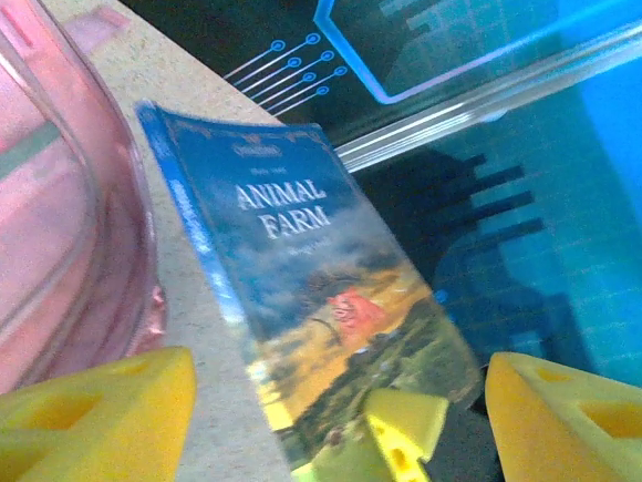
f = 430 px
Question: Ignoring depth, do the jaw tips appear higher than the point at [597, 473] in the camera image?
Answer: Yes

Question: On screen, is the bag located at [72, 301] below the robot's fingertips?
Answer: No

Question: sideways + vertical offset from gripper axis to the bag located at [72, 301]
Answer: Left: 141 millimeters / down: 70 millimeters

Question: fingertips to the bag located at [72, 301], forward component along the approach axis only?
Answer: 109 millimeters

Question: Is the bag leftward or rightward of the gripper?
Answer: Left

